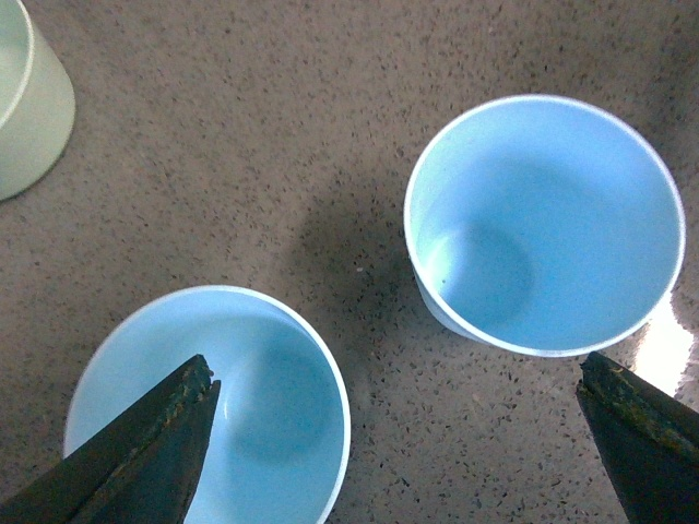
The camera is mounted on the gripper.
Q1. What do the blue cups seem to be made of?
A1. They seem to be made of smooth plastic.

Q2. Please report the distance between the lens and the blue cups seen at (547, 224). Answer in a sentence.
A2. It's roughly 17.6 cm from the lens.

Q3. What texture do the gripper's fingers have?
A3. Fine ridges or lines

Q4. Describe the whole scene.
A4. Two light blue cups sit on a speckled surface, with part of a pale green cup-like object in the top left corner. Two dark gripper fingers reach in from the bottom left and the right. The left finger overlaps one of the blue cups.

